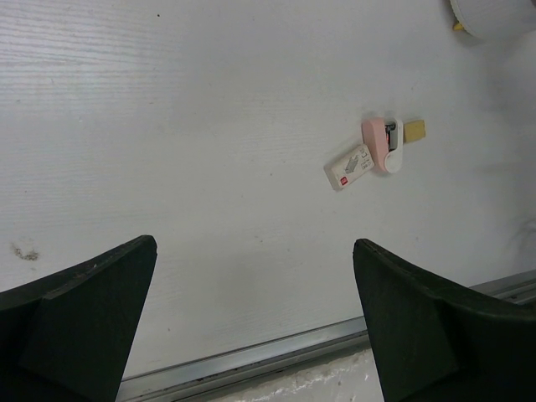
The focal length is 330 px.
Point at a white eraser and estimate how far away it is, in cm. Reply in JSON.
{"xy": [350, 167], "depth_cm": 36.8}
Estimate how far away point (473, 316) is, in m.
0.064
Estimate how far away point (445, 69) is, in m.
0.417
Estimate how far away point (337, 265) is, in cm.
39.9
